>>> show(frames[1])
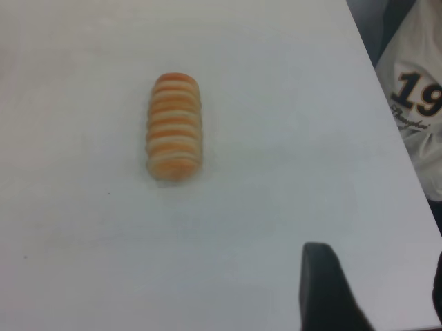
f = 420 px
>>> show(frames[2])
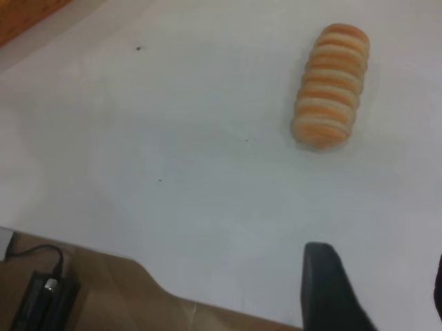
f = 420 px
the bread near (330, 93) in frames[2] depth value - 43 cm
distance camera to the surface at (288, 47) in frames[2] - 49 cm
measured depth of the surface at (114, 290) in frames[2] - 122 cm
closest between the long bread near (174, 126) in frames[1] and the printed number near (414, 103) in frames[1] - the long bread
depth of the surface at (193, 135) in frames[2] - 46 cm
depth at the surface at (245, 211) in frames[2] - 43 cm
